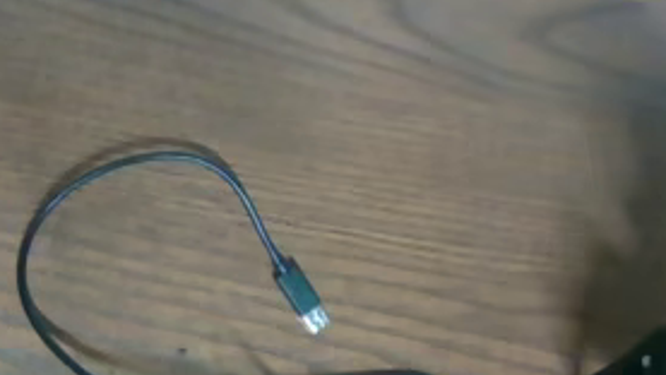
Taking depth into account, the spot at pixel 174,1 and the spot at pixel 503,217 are 9.8 inches apart.
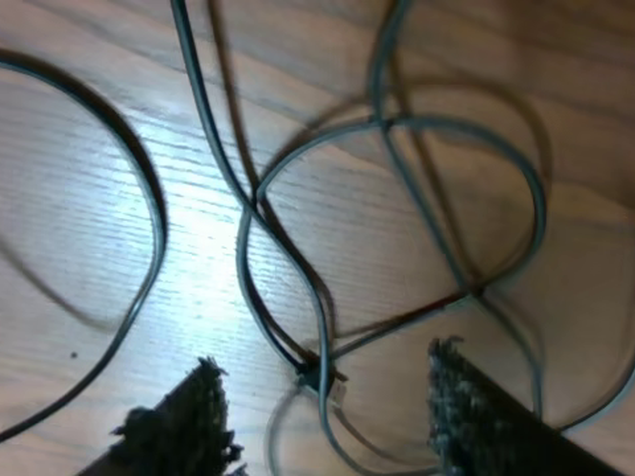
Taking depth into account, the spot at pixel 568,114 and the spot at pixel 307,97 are 4.1 inches apart.
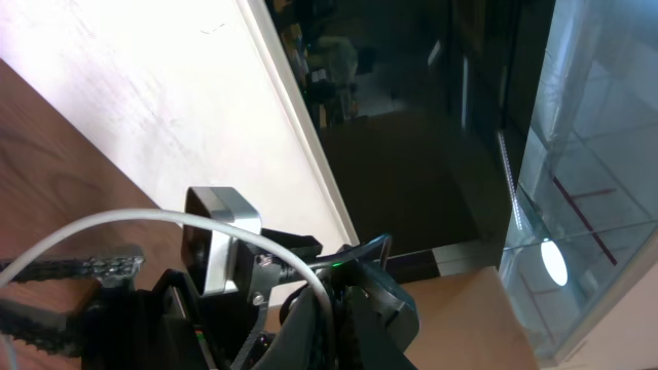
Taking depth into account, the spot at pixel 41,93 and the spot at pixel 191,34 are 10.6 inches apart.
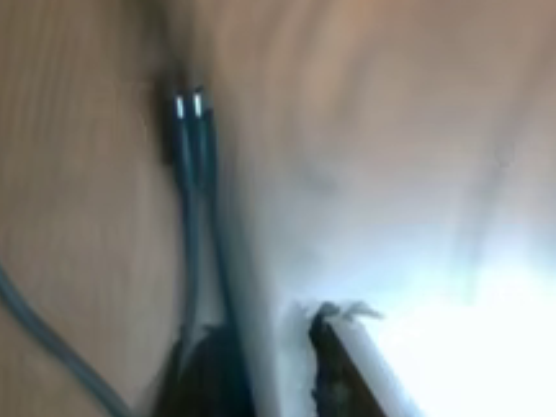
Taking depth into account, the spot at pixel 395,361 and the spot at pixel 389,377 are 0.2 inches apart.
